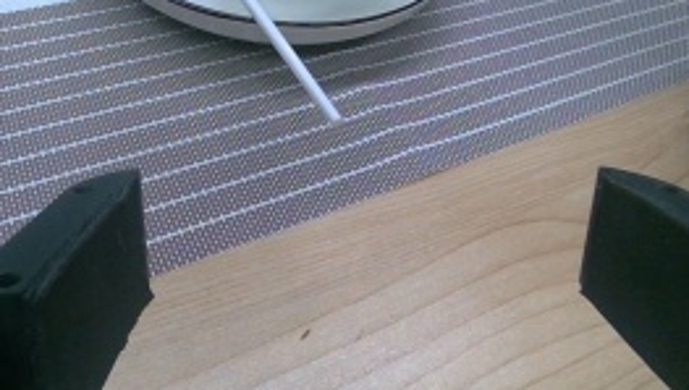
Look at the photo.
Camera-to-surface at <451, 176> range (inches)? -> around 8.9 inches
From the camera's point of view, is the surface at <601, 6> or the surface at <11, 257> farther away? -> the surface at <601, 6>
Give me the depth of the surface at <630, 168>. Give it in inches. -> around 9.7 inches
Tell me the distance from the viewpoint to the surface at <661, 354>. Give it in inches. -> around 3.0 inches
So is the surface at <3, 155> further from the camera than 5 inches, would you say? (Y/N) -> Y
